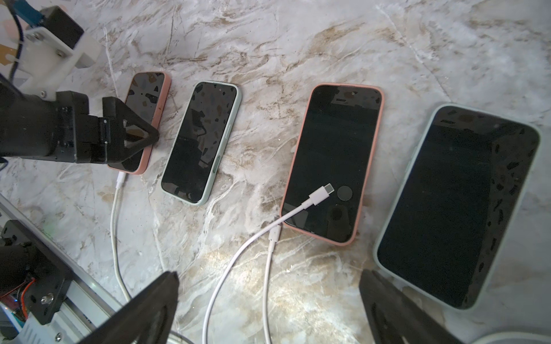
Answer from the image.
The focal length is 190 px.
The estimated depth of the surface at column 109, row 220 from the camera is 11 inches.
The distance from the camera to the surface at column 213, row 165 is 9 inches.
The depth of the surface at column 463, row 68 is 7 inches.
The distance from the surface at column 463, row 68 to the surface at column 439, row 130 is 3 inches.
